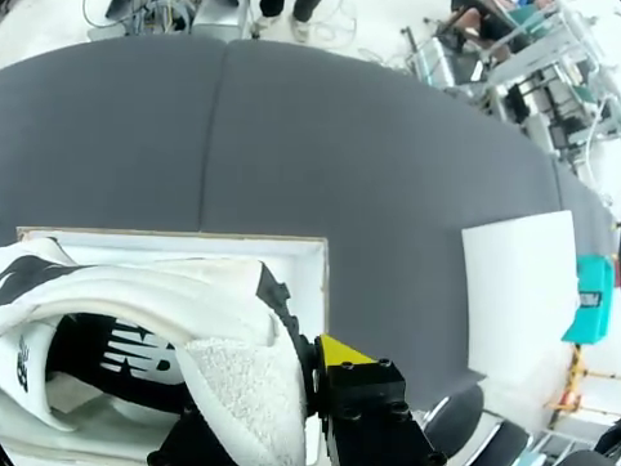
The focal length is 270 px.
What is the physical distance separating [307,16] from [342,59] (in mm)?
1203

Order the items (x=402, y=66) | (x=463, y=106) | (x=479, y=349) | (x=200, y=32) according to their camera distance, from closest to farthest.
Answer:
(x=479, y=349) < (x=463, y=106) < (x=200, y=32) < (x=402, y=66)

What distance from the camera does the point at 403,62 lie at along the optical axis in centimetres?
155.0

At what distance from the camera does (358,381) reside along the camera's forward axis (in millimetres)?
82

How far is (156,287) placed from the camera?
0.079 meters

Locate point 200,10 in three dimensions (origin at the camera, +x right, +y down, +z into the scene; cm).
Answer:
(-46.7, -97.2, 81.3)

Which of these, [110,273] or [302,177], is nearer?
[110,273]

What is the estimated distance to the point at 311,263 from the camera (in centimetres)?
30.4

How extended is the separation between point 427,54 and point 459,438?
6.668 feet

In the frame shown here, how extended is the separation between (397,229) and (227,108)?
33.6cm

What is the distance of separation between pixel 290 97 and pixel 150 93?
0.763 feet

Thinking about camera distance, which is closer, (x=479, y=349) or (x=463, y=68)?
(x=479, y=349)

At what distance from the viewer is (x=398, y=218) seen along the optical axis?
44.3 cm

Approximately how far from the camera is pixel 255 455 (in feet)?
0.175

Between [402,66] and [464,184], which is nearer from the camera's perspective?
[464,184]

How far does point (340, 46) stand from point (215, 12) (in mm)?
841

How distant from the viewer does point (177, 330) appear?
0.236 ft

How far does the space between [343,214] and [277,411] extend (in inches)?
14.14

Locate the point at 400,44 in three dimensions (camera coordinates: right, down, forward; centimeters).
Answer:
(67.4, -139.3, 157.8)

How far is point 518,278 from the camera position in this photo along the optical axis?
37.9 cm

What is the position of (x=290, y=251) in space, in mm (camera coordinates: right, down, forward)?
(-23, 21, 307)

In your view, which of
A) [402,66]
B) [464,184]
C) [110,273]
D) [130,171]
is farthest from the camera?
[402,66]

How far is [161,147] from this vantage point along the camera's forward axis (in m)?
0.337
